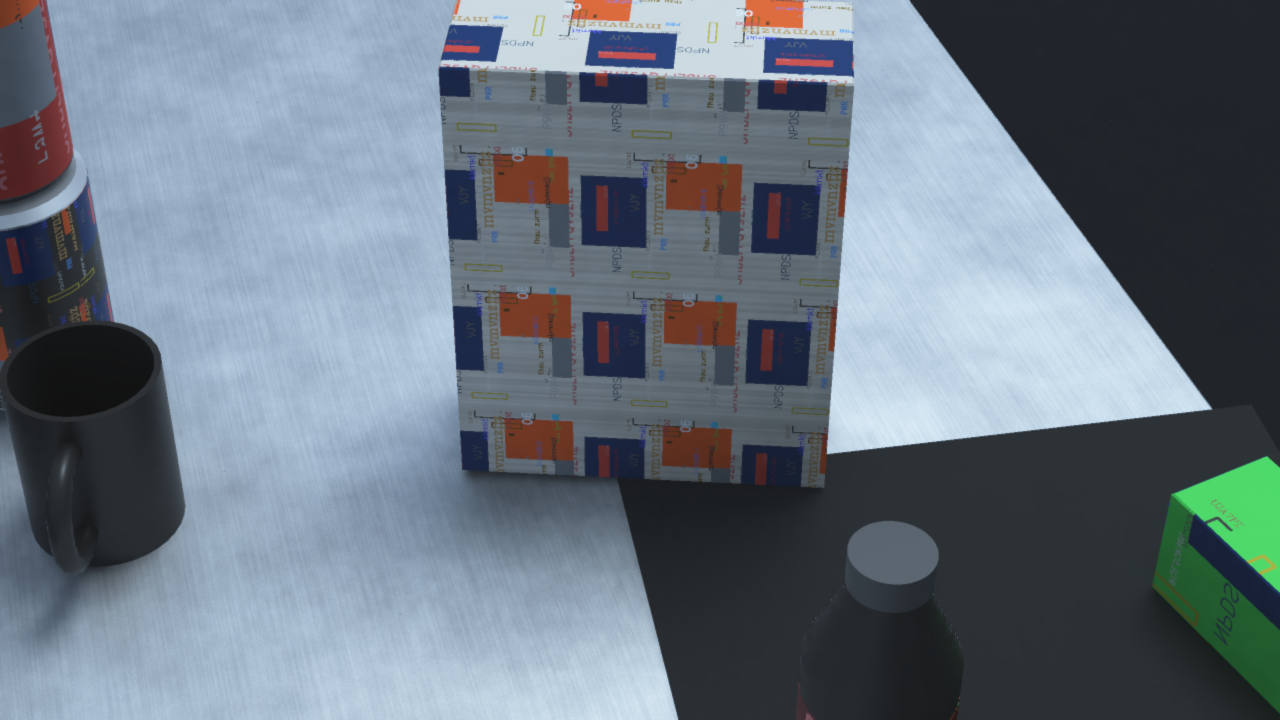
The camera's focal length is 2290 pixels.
The distance from the camera to the mug near (97, 457) is 0.935 meters.
The distance from the camera to the point at (180, 11) is 1.328 meters.
The distance from the camera to the point at (859, 228) is 1.165 meters.
The distance from the camera to the bottle near (883, 636) is 0.755 meters.
The distance from the camera to the box near (647, 234) is 0.929 meters.
The distance from the camera to the point at (673, 507) is 1.001 meters.
